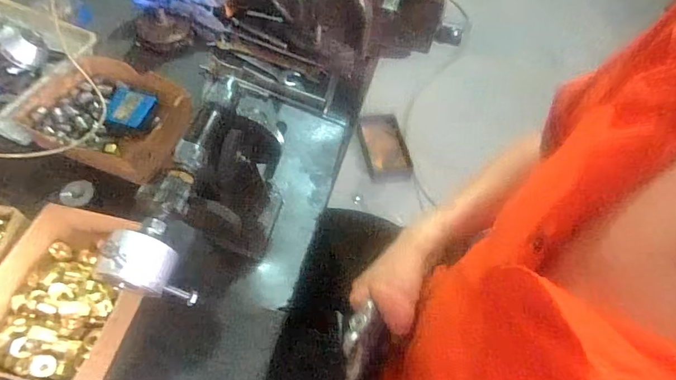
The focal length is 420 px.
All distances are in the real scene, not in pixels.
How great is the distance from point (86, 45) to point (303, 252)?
390mm

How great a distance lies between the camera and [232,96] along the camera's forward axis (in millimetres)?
367

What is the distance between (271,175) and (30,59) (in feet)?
1.187

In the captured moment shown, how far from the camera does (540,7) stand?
2197 millimetres

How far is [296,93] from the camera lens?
602mm

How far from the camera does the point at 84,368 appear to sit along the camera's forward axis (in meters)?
0.370

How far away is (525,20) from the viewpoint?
218.6 cm

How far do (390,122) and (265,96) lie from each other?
2.912ft

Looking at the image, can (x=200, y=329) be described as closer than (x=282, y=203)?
Yes

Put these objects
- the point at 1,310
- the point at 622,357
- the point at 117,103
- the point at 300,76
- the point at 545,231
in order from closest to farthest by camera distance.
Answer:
the point at 622,357, the point at 545,231, the point at 1,310, the point at 117,103, the point at 300,76

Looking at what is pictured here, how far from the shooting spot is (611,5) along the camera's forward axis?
2.135m

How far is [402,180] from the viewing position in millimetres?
1270

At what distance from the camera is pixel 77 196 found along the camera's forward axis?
49.4cm

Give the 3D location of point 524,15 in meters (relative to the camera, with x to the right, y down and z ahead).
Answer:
(0.964, -0.903, 2.173)

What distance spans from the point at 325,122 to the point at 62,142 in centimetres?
32.8

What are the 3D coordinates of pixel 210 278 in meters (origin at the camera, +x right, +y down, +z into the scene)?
(-0.136, 0.094, 0.447)

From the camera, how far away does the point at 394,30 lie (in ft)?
2.074

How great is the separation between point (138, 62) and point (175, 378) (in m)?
0.464

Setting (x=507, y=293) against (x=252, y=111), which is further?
(x=252, y=111)

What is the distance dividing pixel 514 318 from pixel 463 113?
1.419 meters

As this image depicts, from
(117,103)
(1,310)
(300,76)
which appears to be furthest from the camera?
(300,76)

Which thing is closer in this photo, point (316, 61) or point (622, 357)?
point (622, 357)

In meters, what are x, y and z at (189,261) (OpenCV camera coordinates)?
(-0.159, 0.076, 0.450)
